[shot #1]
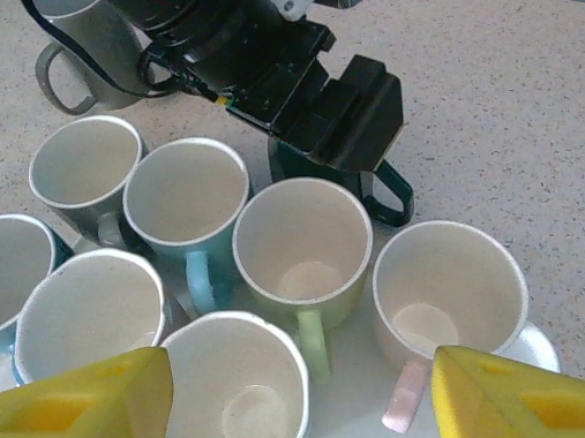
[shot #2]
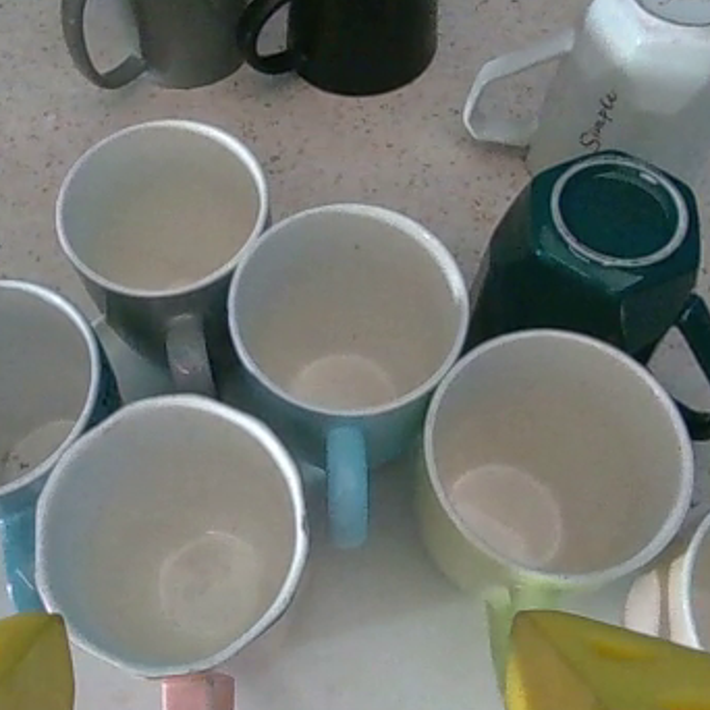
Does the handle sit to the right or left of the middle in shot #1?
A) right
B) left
A

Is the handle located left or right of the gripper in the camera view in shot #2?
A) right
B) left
B

